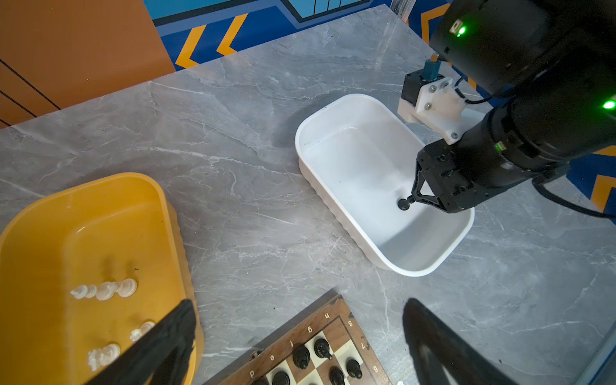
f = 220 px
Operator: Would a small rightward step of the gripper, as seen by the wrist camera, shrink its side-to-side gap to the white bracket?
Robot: Yes
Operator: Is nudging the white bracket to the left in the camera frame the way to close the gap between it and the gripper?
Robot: Yes
